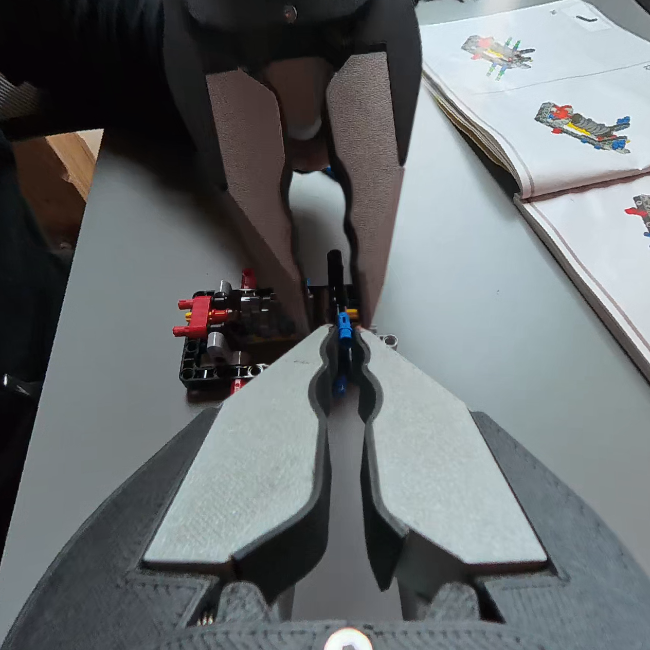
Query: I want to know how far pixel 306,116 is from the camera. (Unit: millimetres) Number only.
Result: 199
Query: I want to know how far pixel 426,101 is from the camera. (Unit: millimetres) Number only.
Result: 347
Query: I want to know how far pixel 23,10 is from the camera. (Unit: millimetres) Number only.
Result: 304
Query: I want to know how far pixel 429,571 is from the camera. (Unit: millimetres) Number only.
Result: 62
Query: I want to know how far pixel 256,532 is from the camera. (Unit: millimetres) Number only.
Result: 65
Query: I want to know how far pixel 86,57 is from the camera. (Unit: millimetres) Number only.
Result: 311
